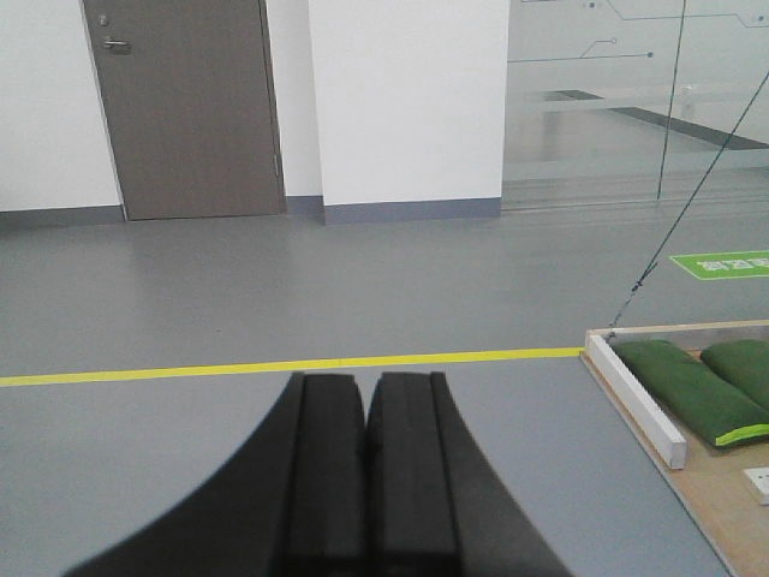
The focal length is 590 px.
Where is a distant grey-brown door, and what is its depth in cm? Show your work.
Pixel: (188, 107)
Edges: (106, 115), (274, 97)
Size in pixels = sqrt((274 - 106)^2 + (115 - 97)^2) = 169 px
Physical size ≈ 89.6 cm
Distance from the camera = focal length * physical size / size in pixels = 590 * 89.6 / 169 = 312.8 cm
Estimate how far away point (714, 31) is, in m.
2.996
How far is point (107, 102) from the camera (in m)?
3.153
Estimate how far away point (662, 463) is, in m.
1.373
